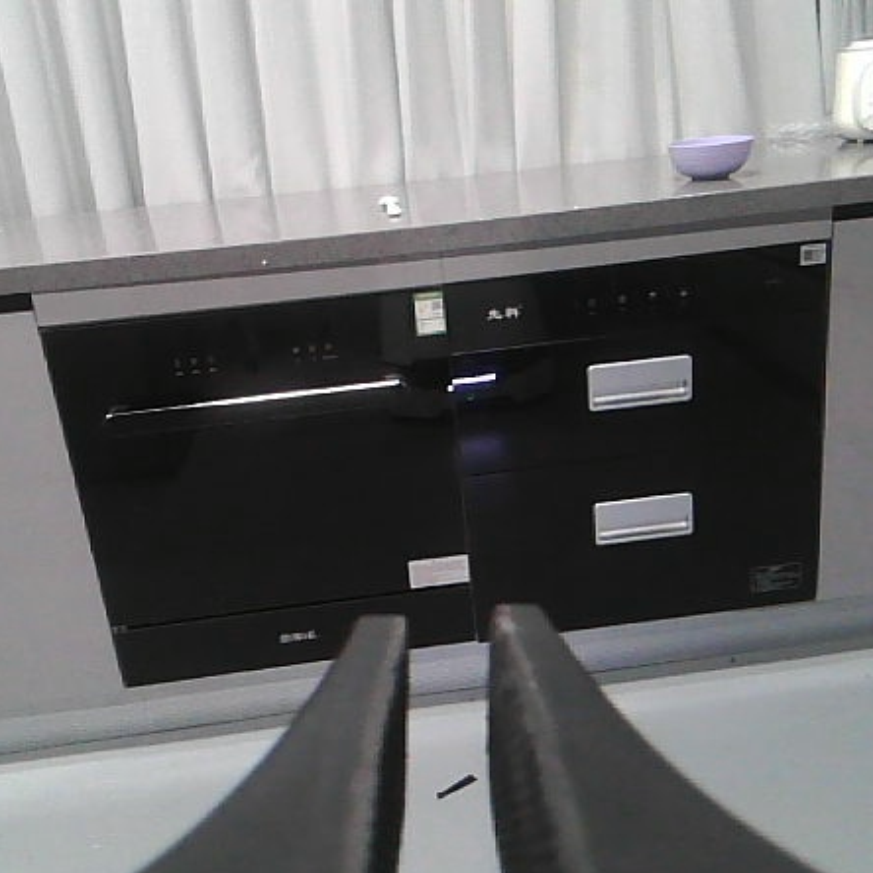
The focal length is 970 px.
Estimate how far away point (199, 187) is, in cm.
197.9
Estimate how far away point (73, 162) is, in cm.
198.8
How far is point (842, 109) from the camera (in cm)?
183.8
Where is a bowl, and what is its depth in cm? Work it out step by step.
Location: (710, 156)
Edges: (674, 162), (750, 155)
Span in the image = sqrt((750 - 674)^2 + (162 - 155)^2) = 76 px
Actual span ≈ 11.4 cm
Distance from the camera = focal length * actual span / span in the image = 970 * 11.4 / 76 = 145.5 cm
